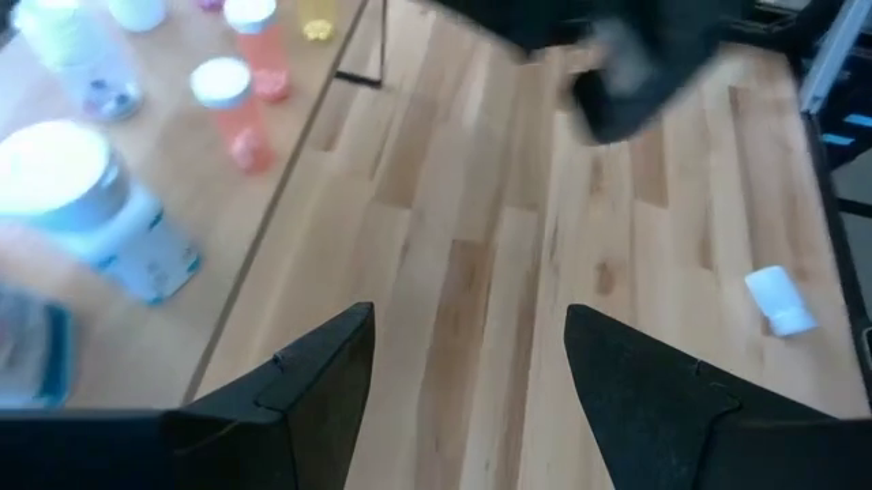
- If your gaze crosses the photo side to side and lands on the white cap at (x=222, y=75) earlier than the white bottle at (x=71, y=192), which edge is it heading toward, left or right?
- Left
- Suppose a bug flipped the camera feed horizontally. Would the white cap at (x=222, y=75) then show up to the right or left of the white bottle at (x=71, y=192)?
- Left
- Cropping away the upper part of the picture bit by bit, which of the white bottle at (x=71, y=192) or the white cap at (x=222, y=75) is the last to remain?
- The white bottle
